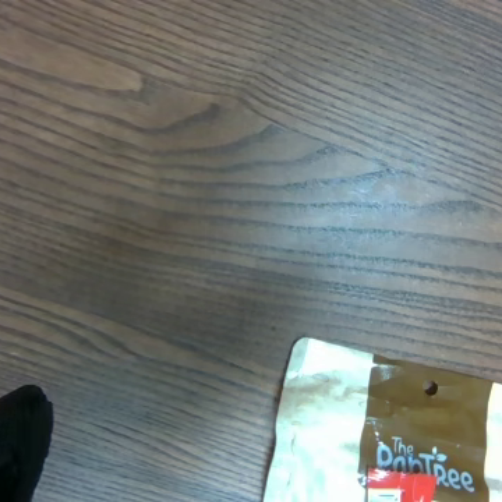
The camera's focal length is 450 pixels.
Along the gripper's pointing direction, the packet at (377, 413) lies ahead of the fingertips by 0.112 metres.
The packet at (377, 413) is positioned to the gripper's right.
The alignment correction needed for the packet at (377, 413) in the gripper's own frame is 0.050 metres to the right and 0.115 metres down.
